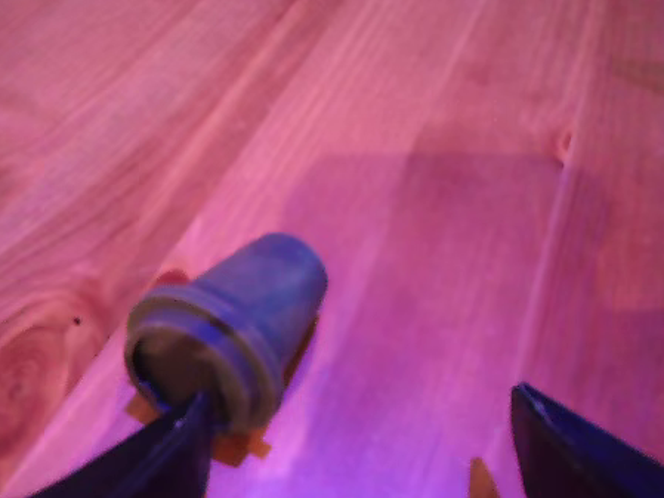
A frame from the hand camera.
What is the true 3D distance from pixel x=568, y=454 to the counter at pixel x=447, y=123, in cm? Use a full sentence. The counter at pixel x=447, y=123 lies at a distance from pixel x=568, y=454 of about 14.1 cm.
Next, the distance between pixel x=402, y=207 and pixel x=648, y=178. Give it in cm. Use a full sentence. Pixel x=402, y=207 and pixel x=648, y=178 are 8.0 cm apart.
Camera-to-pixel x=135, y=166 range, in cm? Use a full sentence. From the lens, pixel x=135, y=166 is about 19.8 cm away.
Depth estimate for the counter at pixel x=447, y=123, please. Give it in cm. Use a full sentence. The distance from the camera to the counter at pixel x=447, y=123 is 21.9 cm.
